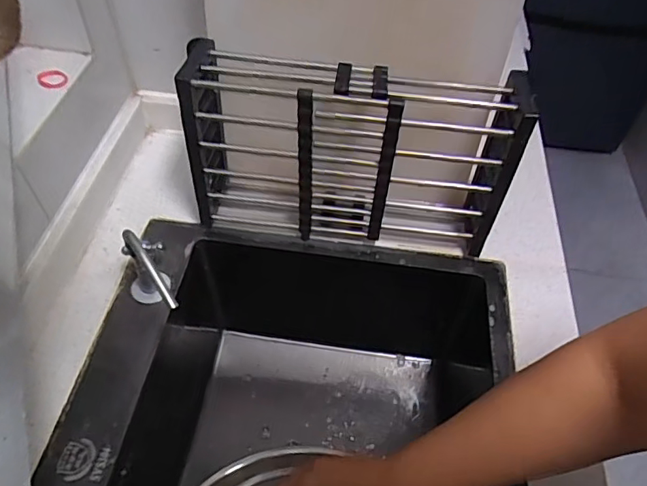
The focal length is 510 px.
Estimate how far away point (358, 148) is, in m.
0.543
